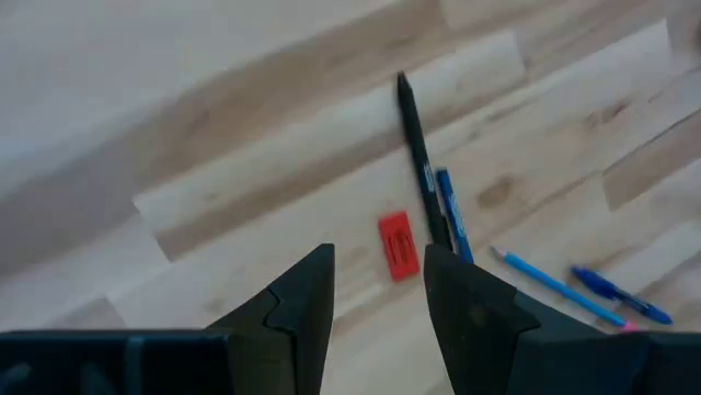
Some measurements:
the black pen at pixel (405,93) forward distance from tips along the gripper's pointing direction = 147 millimeters
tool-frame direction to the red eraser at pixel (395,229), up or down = Down
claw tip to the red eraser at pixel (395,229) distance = 138 millimeters
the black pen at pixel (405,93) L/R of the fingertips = Right
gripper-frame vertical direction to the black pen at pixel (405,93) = Up
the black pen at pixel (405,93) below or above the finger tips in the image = Above
